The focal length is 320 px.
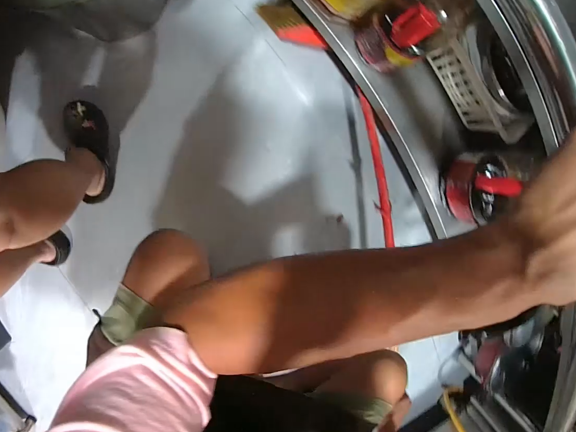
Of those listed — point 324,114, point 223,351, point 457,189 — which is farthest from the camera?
point 324,114

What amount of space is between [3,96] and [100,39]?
321 mm

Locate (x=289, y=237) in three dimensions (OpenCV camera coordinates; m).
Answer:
(0.005, 0.053, 0.788)

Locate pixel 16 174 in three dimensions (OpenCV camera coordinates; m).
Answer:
(-0.365, -0.059, 0.317)

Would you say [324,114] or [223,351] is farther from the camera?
[324,114]

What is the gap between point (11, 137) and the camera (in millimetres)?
584

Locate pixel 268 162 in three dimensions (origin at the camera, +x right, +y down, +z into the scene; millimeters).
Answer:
(-45, -127, 751)

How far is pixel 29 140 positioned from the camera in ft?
2.006

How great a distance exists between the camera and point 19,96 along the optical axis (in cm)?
56.9

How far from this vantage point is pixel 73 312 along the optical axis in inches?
27.33

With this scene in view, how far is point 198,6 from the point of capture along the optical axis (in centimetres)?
63.6

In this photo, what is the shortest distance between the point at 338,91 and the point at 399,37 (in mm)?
318

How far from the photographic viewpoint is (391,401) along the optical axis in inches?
17.70

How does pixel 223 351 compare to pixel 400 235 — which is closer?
pixel 223 351

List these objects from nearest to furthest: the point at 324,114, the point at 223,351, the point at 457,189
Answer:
the point at 223,351, the point at 457,189, the point at 324,114

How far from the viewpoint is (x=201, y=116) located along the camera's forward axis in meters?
0.700

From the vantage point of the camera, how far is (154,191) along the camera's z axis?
0.699 metres

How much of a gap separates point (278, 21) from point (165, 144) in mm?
399

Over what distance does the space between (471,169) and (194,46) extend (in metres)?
0.655

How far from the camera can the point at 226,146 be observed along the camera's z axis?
72.3cm

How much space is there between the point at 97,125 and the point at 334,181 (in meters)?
0.586

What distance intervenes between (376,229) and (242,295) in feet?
2.310

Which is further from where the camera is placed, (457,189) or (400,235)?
(400,235)
